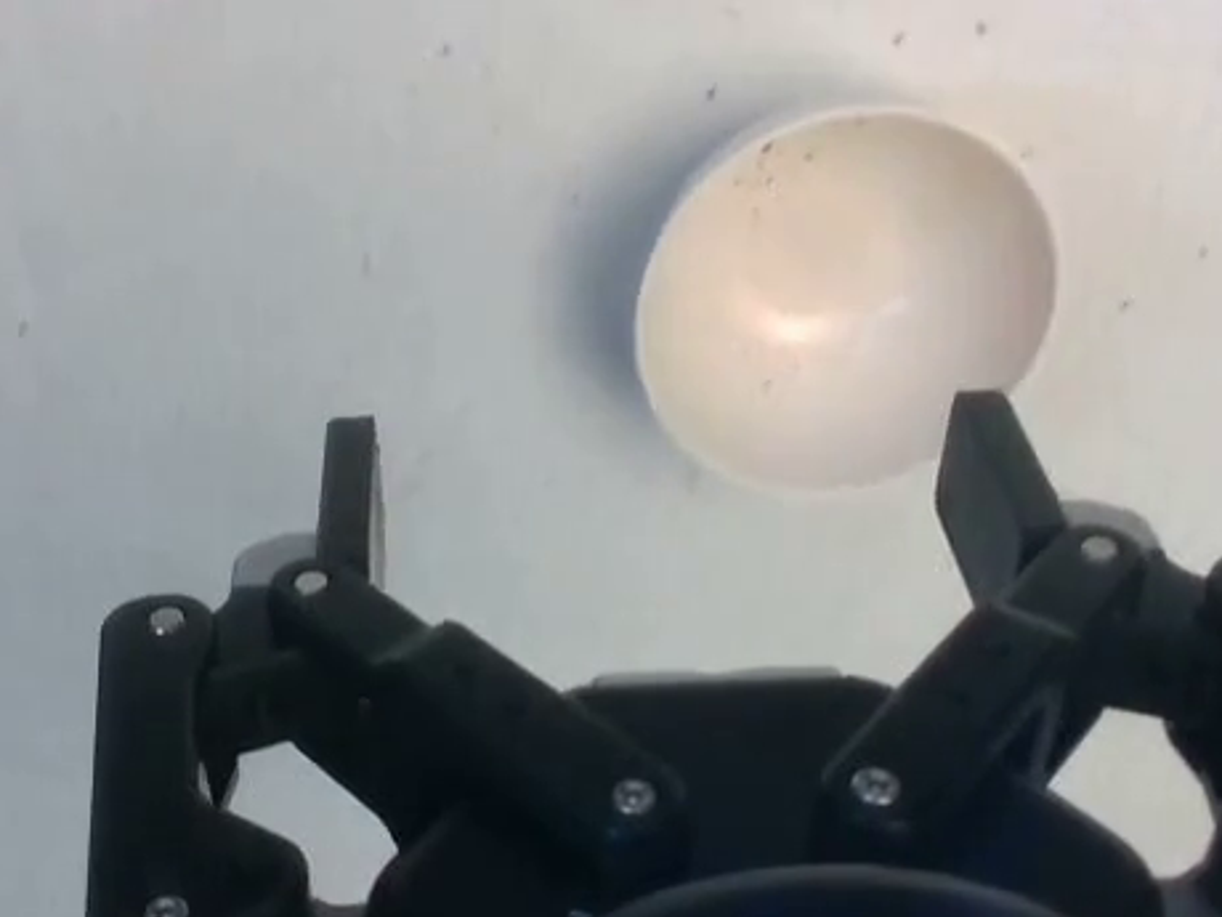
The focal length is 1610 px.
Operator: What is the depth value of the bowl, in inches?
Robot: 19.8in
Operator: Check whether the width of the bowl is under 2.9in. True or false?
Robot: false
